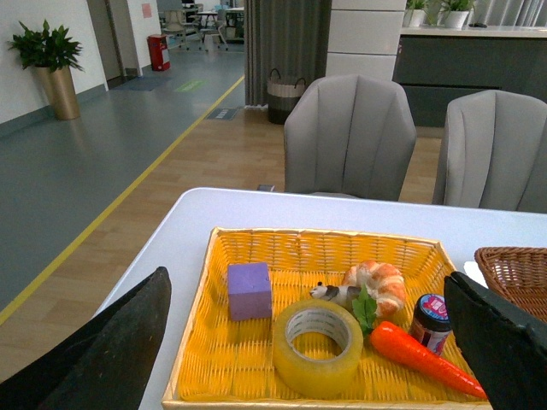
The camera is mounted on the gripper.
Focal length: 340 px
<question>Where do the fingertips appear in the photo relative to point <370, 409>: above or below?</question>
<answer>Above</answer>
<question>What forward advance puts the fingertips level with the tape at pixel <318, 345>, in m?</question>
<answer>About 0.232 m</answer>
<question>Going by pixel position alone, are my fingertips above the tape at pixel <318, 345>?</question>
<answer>Yes</answer>
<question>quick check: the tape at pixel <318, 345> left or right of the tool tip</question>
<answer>Right</answer>
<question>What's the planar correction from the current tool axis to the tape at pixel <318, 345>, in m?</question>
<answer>0.053 m to the right, then 0.324 m down</answer>
